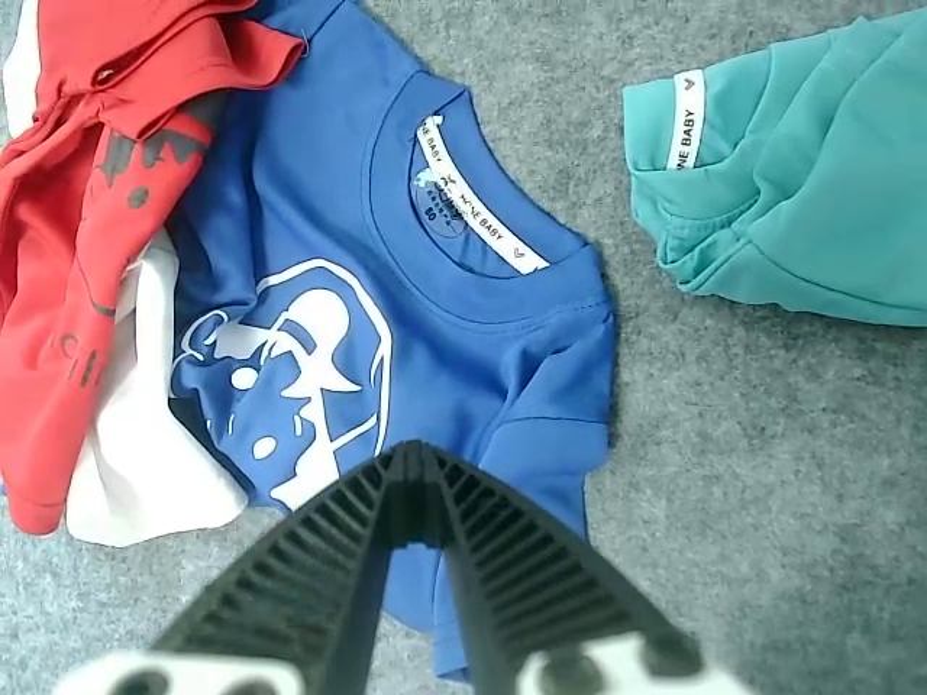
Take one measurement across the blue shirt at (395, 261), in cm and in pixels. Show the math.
Real size: about 20.2 cm
Edge pixels: (175, 243), (600, 278)
Size in pixels = sqrt((600 - 175)^2 + (278 - 243)^2) = 426 px
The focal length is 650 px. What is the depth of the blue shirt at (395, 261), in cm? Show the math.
Distance from the camera = focal length * real size / size in pixels = 650 * 20.2 / 426 = 30.8 cm
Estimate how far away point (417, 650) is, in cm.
28.7
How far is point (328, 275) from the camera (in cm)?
30.3
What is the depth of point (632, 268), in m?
0.271
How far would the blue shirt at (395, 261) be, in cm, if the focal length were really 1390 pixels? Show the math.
Distance from the camera = focal length * real size / size in pixels = 1390 * 20.2 / 426 = 65.9 cm
